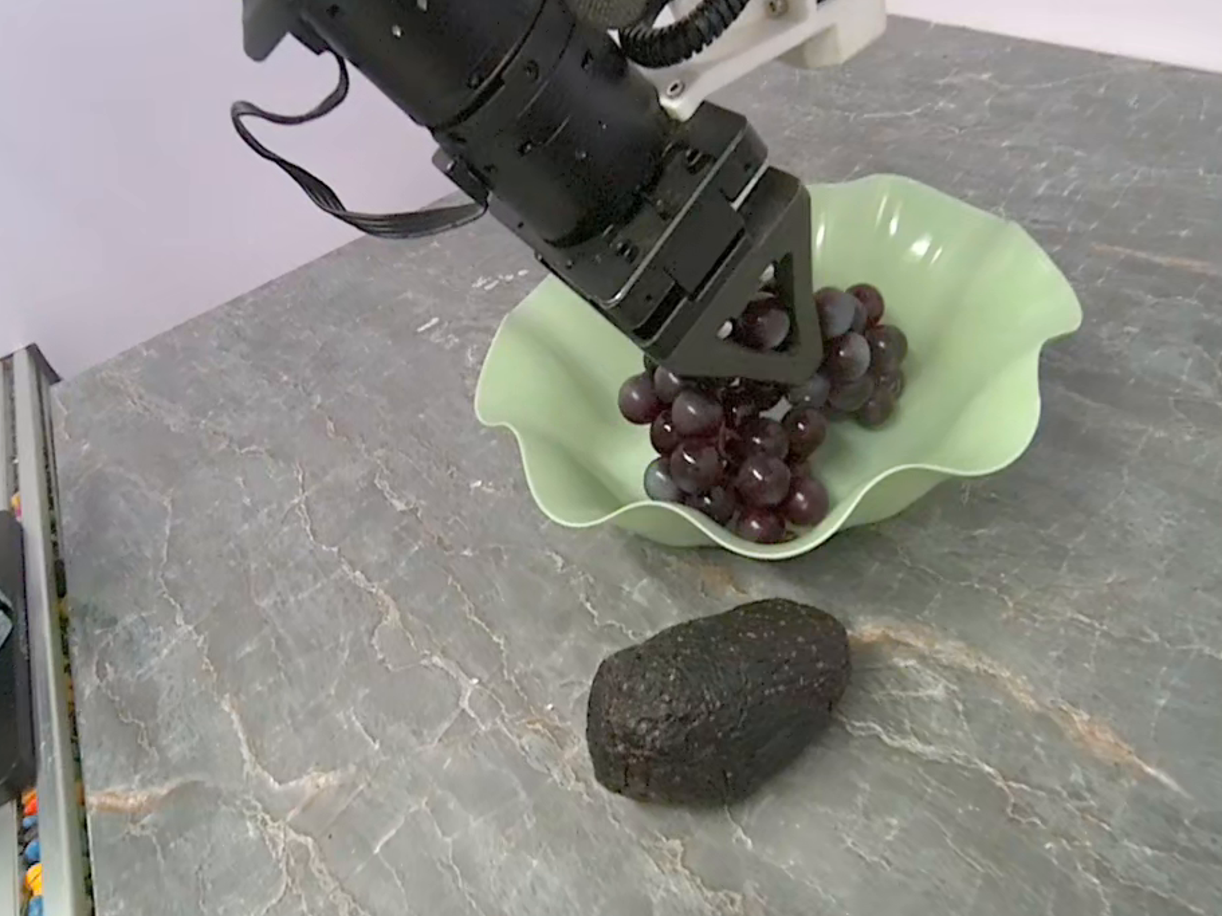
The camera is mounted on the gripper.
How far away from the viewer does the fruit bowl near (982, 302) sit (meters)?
0.362 m
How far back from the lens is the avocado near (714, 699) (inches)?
10.3 in
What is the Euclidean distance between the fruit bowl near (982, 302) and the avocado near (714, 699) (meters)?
0.202 m
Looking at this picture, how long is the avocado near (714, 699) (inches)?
3.2 in
